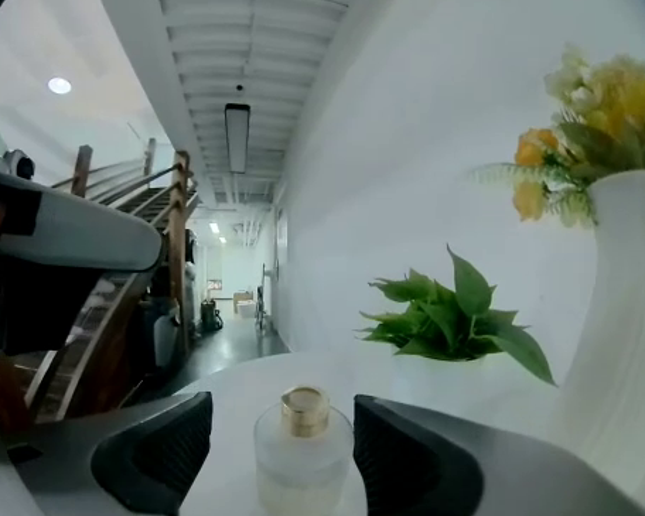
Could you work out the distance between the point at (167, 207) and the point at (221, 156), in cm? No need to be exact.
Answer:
134 cm
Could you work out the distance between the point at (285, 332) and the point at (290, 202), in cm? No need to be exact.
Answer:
165 cm
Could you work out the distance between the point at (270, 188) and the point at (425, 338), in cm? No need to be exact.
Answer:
402 cm
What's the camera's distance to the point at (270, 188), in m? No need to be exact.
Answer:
3.83 m
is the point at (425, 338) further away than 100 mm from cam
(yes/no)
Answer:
yes
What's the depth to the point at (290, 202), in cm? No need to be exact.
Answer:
254 cm
